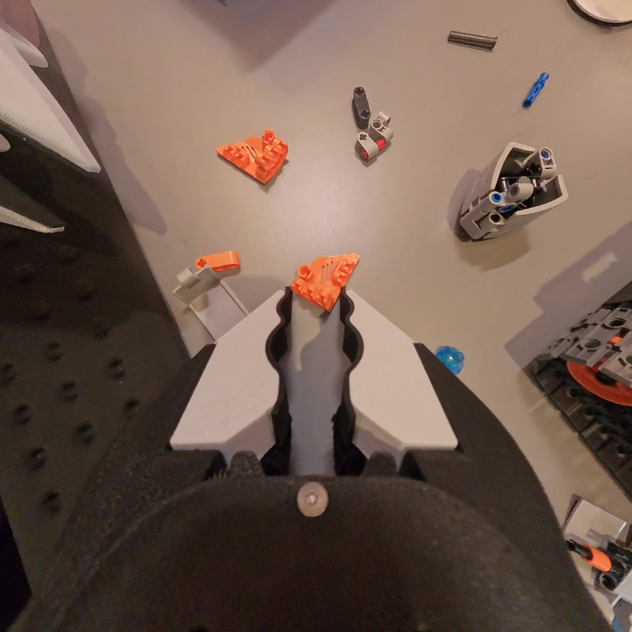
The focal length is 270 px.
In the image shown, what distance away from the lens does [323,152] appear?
170 mm

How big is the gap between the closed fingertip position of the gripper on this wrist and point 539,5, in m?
0.26

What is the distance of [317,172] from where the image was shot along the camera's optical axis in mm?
168

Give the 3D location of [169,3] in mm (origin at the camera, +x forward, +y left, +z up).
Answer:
(184, 102, 218)

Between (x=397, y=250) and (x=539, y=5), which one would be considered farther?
(x=539, y=5)

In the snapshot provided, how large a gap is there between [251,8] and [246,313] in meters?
0.22

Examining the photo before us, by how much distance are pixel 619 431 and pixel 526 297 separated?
0.08 meters

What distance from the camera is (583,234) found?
16.3 cm

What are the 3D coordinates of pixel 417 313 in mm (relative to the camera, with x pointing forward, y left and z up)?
(155, -60, 1)

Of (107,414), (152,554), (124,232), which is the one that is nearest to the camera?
(152,554)

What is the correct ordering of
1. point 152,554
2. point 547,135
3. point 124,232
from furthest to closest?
point 547,135 > point 124,232 > point 152,554

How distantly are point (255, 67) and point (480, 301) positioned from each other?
211 mm

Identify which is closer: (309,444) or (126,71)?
(309,444)

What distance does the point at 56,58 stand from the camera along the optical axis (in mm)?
176

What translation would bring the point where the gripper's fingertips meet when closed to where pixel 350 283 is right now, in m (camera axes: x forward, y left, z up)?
(0.005, -0.020, 0.005)

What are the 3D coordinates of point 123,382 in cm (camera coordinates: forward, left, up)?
(12.7, 9.3, -3.2)

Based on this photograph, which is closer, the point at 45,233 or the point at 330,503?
the point at 330,503

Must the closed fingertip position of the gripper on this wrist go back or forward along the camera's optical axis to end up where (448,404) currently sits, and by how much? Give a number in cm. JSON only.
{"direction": "back", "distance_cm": 8.0}

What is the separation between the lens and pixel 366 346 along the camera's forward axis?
9.3cm

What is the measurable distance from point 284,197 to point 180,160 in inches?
2.79

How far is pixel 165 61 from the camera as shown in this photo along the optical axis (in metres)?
0.18

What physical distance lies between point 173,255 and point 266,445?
0.437ft

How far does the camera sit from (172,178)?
0.17 m

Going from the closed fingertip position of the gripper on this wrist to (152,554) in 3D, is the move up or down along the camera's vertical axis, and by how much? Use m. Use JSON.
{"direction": "down", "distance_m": 0.053}

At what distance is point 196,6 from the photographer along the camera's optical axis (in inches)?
7.26

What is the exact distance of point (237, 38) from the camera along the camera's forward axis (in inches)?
7.13
